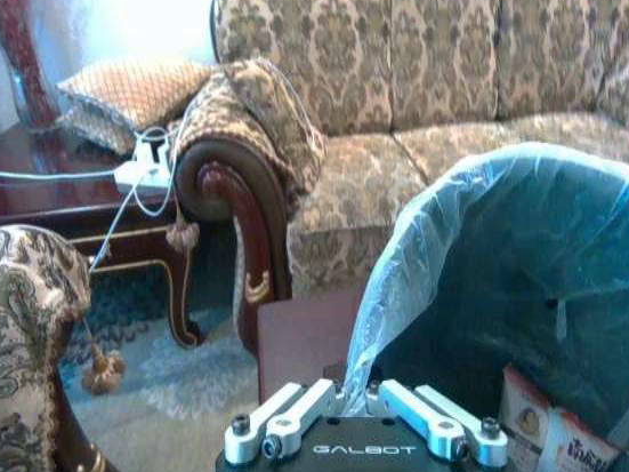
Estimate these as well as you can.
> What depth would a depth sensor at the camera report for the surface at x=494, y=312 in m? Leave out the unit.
0.29
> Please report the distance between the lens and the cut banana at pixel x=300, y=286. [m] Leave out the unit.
Cut banana not visible
